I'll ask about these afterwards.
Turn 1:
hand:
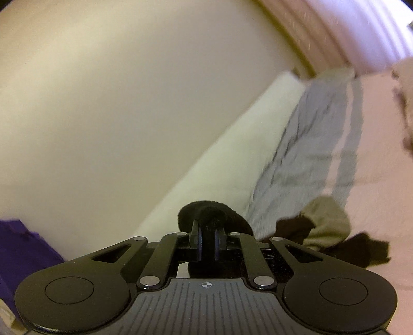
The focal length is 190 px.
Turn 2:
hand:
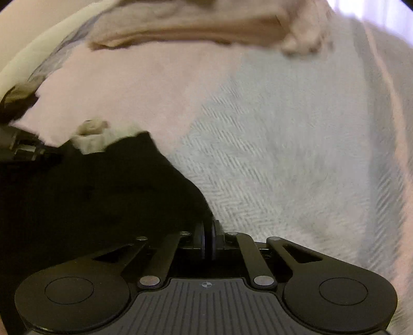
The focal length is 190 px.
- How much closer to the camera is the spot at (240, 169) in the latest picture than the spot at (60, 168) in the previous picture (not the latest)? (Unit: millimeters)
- 385 millimetres.
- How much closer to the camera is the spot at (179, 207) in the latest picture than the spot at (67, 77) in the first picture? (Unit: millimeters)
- 410 millimetres.
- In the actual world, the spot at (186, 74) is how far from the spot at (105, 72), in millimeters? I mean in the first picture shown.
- 346 millimetres.
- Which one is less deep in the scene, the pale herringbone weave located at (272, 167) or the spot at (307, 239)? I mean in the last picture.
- The spot at (307, 239).
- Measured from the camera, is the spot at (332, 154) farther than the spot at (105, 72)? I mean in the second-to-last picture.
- No.
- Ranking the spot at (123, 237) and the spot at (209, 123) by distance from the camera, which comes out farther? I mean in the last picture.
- The spot at (209, 123).
